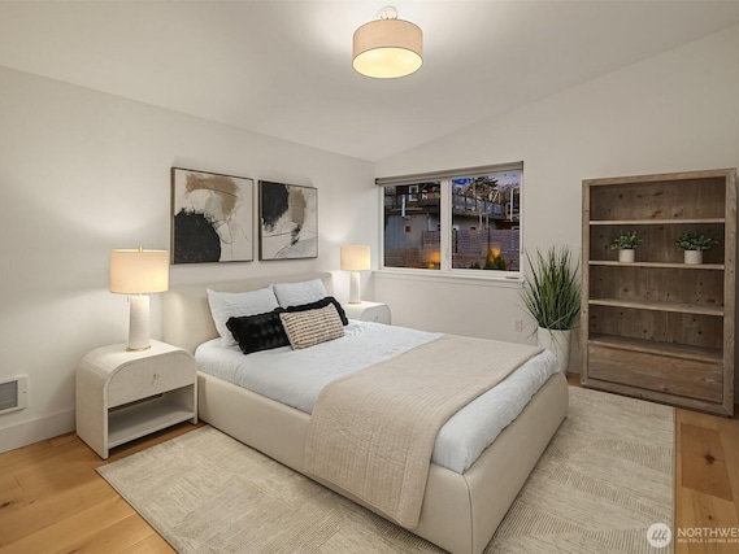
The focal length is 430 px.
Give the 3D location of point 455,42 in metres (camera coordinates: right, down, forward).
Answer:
(0.57, -1.58, 2.90)

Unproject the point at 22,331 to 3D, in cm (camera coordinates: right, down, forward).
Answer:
(-211, 33, 250)

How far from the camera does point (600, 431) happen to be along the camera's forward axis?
283cm

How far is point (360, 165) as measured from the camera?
5.10 meters

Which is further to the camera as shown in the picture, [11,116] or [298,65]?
[298,65]

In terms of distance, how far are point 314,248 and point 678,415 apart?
333 cm

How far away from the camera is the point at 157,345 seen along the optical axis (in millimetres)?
2809

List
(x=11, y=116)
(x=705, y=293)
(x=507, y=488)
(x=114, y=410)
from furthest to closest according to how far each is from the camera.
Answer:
1. (x=705, y=293)
2. (x=114, y=410)
3. (x=11, y=116)
4. (x=507, y=488)

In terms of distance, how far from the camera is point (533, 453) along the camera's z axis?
7.43ft

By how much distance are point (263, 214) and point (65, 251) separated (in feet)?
5.30

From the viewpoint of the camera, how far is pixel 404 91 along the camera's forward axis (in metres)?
3.56

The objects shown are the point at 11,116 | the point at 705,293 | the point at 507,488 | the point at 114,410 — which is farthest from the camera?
the point at 705,293

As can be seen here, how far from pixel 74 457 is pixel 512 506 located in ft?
7.93

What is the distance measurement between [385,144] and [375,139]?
226 millimetres

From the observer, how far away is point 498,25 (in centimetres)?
277

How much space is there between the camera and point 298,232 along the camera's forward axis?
14.0 ft

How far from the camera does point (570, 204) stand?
397cm

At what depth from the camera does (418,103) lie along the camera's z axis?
12.5 ft

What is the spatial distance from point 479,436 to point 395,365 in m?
0.82

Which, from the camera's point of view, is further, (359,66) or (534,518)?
(359,66)

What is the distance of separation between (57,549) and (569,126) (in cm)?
454

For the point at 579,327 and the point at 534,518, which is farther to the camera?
the point at 579,327

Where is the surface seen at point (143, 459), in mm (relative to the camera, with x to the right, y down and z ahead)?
(-1301, 1051, 2392)
